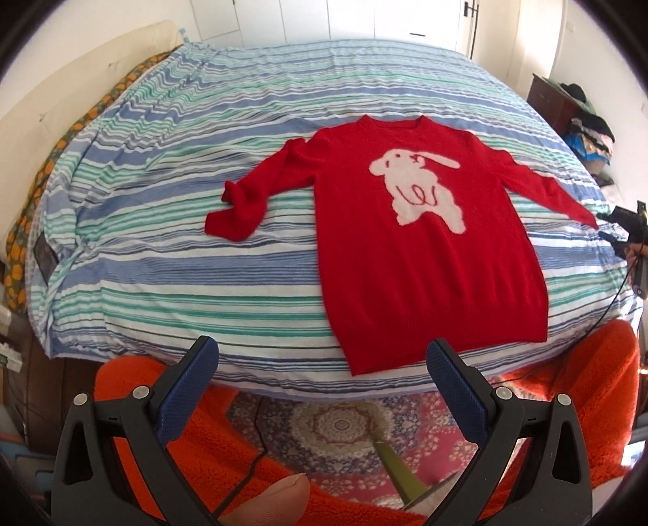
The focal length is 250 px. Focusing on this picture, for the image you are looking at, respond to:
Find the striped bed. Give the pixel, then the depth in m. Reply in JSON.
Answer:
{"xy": [170, 259], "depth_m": 0.344}

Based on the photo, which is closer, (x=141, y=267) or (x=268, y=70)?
(x=141, y=267)

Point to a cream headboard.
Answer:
[61, 89]

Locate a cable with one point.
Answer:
(600, 320)

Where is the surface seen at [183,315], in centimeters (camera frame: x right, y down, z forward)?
(-18.6, 6.7, 29.5)

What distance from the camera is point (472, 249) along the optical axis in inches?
11.86

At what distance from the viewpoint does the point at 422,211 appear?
0.344 metres

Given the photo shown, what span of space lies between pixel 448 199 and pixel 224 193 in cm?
36.4

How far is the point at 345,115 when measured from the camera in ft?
1.705

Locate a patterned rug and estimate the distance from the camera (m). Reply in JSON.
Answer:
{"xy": [340, 425], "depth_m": 0.611}

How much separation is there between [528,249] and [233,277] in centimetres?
44.3

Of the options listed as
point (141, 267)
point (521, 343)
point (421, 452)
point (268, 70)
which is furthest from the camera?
point (268, 70)

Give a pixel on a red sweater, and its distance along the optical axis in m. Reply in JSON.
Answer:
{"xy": [421, 251], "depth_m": 0.308}

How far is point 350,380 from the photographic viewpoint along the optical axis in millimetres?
263

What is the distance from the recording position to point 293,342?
0.278 m

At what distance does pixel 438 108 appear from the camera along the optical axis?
0.520 m

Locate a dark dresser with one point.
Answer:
[555, 101]

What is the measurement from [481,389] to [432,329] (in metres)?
0.209

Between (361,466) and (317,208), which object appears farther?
(361,466)

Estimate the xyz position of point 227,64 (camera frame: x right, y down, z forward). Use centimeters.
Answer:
(-46.9, -101.5, 88.1)

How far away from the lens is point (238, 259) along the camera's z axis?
1.102 feet

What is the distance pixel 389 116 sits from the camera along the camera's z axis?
50.4 cm

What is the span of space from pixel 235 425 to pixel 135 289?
1.787 ft
